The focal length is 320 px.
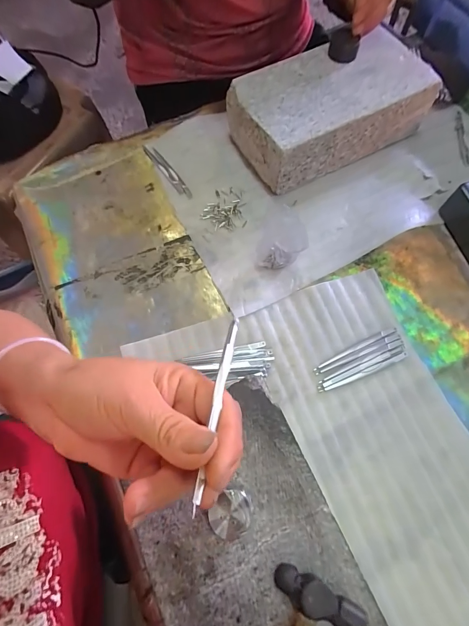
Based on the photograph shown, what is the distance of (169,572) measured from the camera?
9.78 inches

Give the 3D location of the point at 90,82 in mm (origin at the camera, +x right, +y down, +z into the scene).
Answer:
(-632, -1013, 1397)

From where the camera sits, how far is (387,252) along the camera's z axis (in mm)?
412

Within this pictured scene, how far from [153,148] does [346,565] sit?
1.763ft

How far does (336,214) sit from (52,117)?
26.92 inches

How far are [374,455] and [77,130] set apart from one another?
86.0 centimetres

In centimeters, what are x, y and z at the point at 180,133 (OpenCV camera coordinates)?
(-8.1, -26.6, 47.3)

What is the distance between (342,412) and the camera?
13.29 inches

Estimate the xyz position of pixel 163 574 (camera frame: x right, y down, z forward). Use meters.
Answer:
(-0.055, 0.204, 0.248)

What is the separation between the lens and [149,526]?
0.851 feet

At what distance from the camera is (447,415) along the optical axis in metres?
0.34

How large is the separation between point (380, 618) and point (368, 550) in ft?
0.20

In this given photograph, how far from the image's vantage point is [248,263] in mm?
402

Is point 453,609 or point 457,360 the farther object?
point 457,360

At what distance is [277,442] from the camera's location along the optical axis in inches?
10.93

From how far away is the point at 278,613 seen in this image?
23.7cm

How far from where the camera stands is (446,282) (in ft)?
1.30

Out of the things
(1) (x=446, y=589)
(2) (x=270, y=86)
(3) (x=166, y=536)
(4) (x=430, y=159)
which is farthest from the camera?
(4) (x=430, y=159)

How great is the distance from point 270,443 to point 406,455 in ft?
0.50

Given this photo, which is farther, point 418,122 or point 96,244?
point 418,122

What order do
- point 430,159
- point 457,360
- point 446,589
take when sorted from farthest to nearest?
point 430,159 > point 457,360 > point 446,589

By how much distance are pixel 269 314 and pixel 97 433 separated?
0.802 feet
